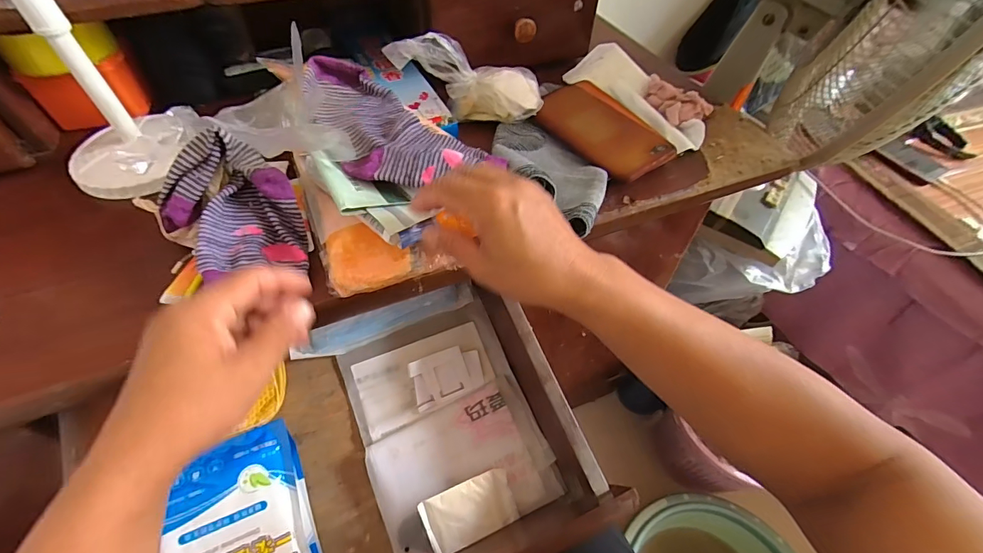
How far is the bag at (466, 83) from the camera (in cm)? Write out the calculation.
Edges: (381, 48), (536, 113)
Real size ≈ 18.4 cm
Apparent size = √((536 - 381)² + (113 - 48)²) = 168 px
Focal length ≈ 430 px
Distance = focal length · real size / apparent size = 430 · 18.4 / 168 = 47.1 cm
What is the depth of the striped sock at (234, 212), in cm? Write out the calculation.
Edges: (213, 127), (213, 280)
Real size ≈ 11.9 cm
Apparent size = 280 - 127 = 153 px
Distance = focal length · real size / apparent size = 430 · 11.9 / 153 = 33.4 cm
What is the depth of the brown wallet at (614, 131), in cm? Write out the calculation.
Edges: (549, 93), (654, 169)
Real size ≈ 13.7 cm
Apparent size = √((654 - 549)² + (169 - 93)²) = 130 px
Distance = focal length · real size / apparent size = 430 · 13.7 / 130 = 45.3 cm
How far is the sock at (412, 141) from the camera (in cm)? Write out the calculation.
Edges: (311, 57), (473, 163)
Real size ≈ 17.9 cm
Apparent size = √((473 - 311)² + (163 - 57)²) = 194 px
Distance = focal length · real size / apparent size = 430 · 17.9 / 194 = 39.7 cm
